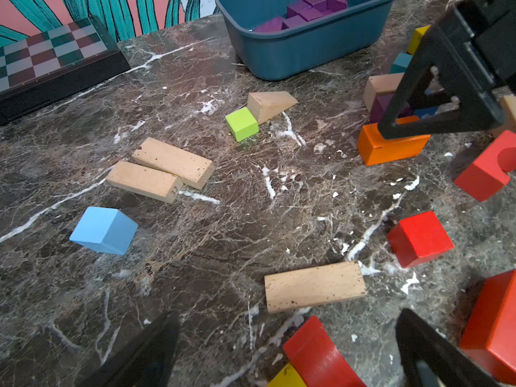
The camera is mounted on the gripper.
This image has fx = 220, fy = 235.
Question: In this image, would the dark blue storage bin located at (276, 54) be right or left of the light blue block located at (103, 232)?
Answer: right

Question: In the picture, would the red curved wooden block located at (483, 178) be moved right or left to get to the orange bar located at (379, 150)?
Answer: left

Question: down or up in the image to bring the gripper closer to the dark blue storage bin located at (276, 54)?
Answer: up

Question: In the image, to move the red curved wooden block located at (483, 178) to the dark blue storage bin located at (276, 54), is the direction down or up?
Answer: up

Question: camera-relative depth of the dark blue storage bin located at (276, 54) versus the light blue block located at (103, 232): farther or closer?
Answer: farther

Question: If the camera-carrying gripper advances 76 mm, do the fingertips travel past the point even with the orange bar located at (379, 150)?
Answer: no

